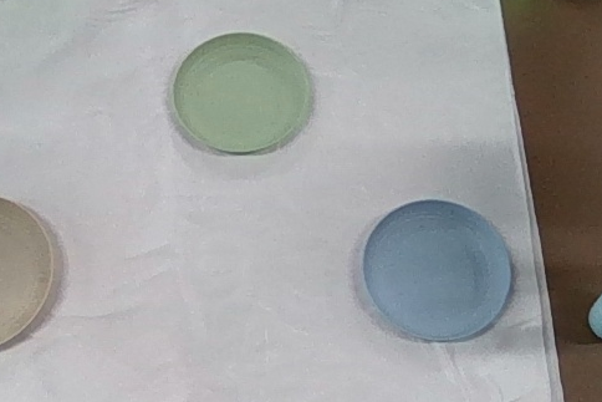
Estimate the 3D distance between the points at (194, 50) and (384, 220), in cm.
38.4
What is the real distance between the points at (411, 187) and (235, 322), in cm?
31.6
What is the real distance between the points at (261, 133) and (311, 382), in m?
0.369
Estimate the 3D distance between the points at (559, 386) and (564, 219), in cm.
23.6
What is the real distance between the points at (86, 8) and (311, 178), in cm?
44.2
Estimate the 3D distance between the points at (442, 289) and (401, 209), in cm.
12.5
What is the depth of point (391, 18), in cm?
126.2
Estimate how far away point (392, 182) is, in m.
1.168
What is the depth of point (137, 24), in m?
1.245
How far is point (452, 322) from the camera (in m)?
1.082
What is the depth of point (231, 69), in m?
1.232
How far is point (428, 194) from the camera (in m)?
1.152
